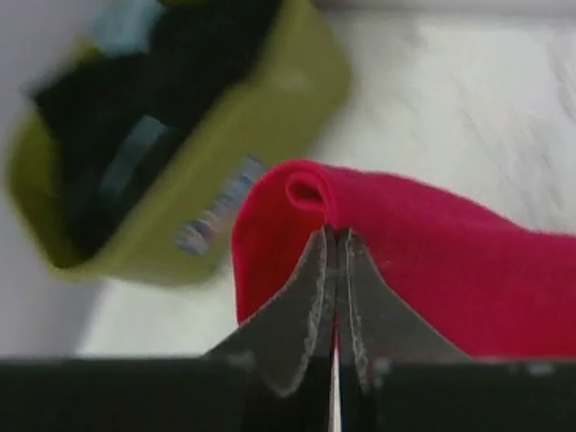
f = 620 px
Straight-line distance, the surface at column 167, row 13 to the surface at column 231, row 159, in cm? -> 23.5 cm
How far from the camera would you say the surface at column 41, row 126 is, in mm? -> 731 mm
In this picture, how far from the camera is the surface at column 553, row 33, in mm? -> 593 mm
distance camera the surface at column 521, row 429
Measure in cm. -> 3.2 cm
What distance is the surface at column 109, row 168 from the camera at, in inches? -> 27.4 in
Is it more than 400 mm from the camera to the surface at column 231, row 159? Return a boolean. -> true
